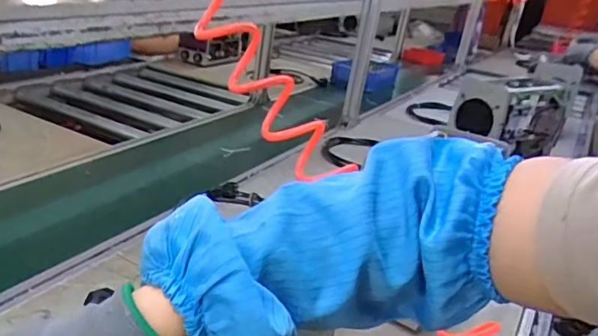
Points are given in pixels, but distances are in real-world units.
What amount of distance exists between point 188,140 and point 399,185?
1182 mm

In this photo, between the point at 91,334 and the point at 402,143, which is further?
the point at 402,143

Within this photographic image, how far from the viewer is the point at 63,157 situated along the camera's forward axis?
1221mm

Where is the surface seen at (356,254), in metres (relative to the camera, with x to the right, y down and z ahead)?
(0.030, 0.047, 0.289)

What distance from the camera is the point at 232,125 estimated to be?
1.550 metres

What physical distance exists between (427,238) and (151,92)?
1.800 metres

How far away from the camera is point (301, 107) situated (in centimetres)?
186.7

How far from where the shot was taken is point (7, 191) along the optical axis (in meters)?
1.005

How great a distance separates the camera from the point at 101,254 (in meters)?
0.856

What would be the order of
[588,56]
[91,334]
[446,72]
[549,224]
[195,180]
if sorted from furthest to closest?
[446,72], [588,56], [195,180], [549,224], [91,334]

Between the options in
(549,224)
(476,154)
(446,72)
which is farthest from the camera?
(446,72)

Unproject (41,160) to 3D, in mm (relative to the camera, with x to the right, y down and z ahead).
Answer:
(-614, -21, 1202)

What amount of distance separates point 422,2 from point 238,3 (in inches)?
47.16

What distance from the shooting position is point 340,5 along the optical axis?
1427 millimetres

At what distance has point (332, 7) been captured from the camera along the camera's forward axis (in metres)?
1.394

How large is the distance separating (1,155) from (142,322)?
3.735 ft

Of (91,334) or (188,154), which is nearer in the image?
(91,334)

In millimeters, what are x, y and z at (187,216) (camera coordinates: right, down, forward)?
(-60, 26, 278)

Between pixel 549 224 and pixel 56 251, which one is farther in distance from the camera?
pixel 56 251

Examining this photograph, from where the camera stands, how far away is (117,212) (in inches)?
41.93

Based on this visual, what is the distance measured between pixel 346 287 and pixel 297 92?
5.992 ft

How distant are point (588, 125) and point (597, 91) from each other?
0.901 ft

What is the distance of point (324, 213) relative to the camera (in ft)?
0.988
